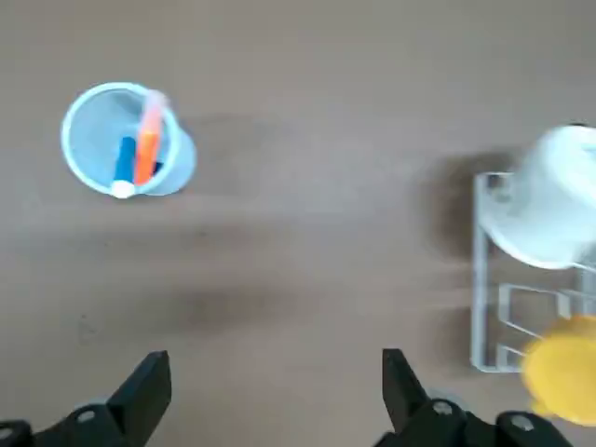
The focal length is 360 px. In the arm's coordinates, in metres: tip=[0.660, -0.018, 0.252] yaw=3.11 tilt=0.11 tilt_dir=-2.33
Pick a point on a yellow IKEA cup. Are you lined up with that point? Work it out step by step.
Yellow IKEA cup: pixel (560, 362)
Where the gripper would land: (276, 267)
Offset right in the picture ~ 0.216 m
Offset up in the picture ~ -0.058 m
Picture right, in the arm's axes = (cos(yaw), sin(yaw)) = (cos(3.11), sin(3.11)) = (-1.000, 0.032)
Picture up, in the arm's axes = (-sin(yaw), cos(yaw)) = (-0.032, -1.000)
Move = offset right * picture right + offset up * picture up = 0.216 * (-1.000, 0.032) + (-0.058) * (-0.032, -1.000) = (-0.214, 0.065) m
New position = tip + move = (0.660, -0.018) + (-0.214, 0.065) = (0.446, 0.047) m
Length of the move = sqrt((-0.214)**2 + 0.065**2) = 0.224 m
Lined up (within 0.02 m)? 0.224 >= 0.02, so no
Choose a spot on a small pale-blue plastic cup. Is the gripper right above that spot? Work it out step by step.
Small pale-blue plastic cup: pixel (104, 115)
Where the gripper would land: (276, 267)
Offset right in the picture ~ -0.148 m
Offset up in the picture ~ 0.145 m
Picture right, in the arm's axes = (cos(yaw), sin(yaw)) = (cos(3.11), sin(3.11)) = (-1.000, 0.032)
Picture up, in the arm's axes = (-sin(yaw), cos(yaw)) = (-0.032, -1.000)
Move = offset right * picture right + offset up * picture up = -0.148 * (-1.000, 0.032) + 0.145 * (-0.032, -1.000) = (0.143, -0.150) m
New position = tip + move = (0.660, -0.018) + (0.143, -0.150) = (0.803, -0.168) m
Length of the move = sqrt(0.143**2 + (-0.150)**2) = 0.207 m
Lined up (within 0.02 m)? 0.207 >= 0.02, so no
